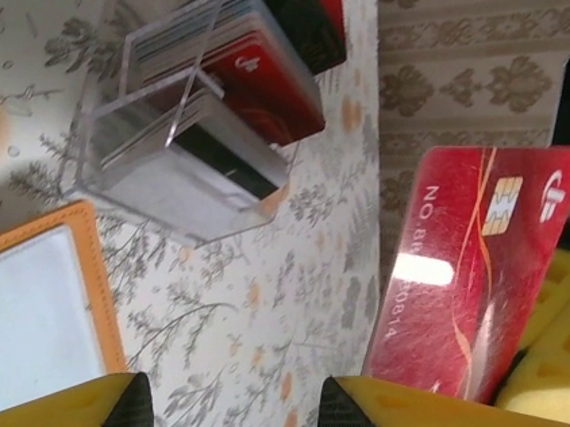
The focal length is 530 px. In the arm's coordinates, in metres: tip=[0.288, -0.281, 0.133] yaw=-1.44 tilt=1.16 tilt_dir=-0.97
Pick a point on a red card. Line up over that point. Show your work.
Red card: pixel (476, 270)
Spot straight below the gripper: (253, 396)
Gap right in the picture ≈ 0.024 m
Gap up in the picture ≈ 0.021 m
Picture right, in the arm's axes = (cos(yaw), sin(yaw)) = (cos(-1.44), sin(-1.44)) = (0.130, -0.991)
Picture up, in the arm's axes = (-sin(yaw), cos(yaw)) = (0.991, 0.130)
Move = gap right × picture right + gap up × picture up = 0.024 × (0.130, -0.991) + 0.021 × (0.991, 0.130) = (0.024, -0.021) m
New position = tip + move = (0.288, -0.281) + (0.024, -0.021) = (0.312, -0.302) m
Distance to move = √(0.024² + (-0.021)²) = 0.032 m
Lined up to begin with (within 0.02 m)? 0.032 ≥ 0.02, so no
